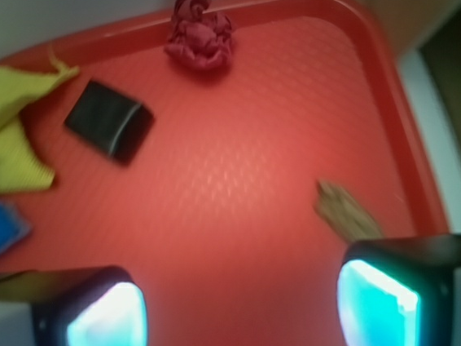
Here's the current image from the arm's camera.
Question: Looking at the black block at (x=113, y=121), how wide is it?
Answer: around 4.7 cm

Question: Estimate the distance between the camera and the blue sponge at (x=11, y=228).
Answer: around 16.8 cm

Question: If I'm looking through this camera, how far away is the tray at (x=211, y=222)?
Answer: around 18.3 cm

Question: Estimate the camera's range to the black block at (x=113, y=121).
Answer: around 16.8 cm

